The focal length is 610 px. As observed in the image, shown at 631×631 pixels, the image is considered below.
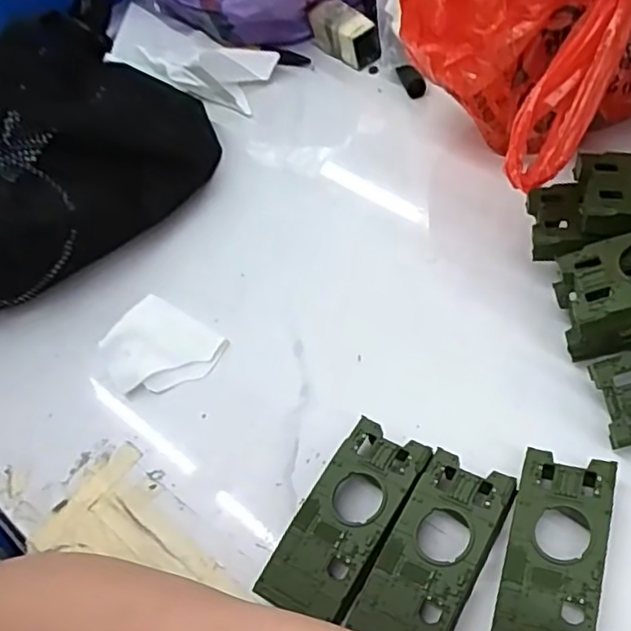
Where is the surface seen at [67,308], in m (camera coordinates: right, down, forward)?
(-0.158, 0.002, 0.447)

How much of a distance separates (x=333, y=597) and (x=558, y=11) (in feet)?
1.071

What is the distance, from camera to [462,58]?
1.274 feet

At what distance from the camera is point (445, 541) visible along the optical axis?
286 millimetres

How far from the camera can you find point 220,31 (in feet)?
1.923

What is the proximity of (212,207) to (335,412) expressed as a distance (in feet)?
0.695

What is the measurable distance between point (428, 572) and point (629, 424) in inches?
4.96

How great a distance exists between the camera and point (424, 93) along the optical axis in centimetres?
51.1

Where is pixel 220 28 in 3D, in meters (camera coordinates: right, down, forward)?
(-0.068, -0.224, 0.584)

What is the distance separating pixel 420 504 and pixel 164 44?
0.481 metres

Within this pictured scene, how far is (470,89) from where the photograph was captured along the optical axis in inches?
15.45

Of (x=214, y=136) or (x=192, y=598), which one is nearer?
(x=192, y=598)

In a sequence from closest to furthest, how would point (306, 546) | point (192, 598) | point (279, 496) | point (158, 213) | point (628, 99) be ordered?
point (192, 598), point (306, 546), point (279, 496), point (628, 99), point (158, 213)

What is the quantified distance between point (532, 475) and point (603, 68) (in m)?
0.200

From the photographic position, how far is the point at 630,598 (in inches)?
9.53

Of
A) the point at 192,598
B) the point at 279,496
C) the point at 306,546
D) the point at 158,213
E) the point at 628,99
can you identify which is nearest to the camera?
the point at 192,598

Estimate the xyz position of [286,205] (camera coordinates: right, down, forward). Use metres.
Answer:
(-0.017, -0.075, 0.484)

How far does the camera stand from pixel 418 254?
16.38 inches

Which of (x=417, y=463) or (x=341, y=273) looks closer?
(x=417, y=463)

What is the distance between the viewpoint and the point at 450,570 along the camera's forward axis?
10.23 inches

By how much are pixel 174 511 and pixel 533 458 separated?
0.657 ft

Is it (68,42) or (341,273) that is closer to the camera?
(341,273)

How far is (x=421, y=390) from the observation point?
1.154ft
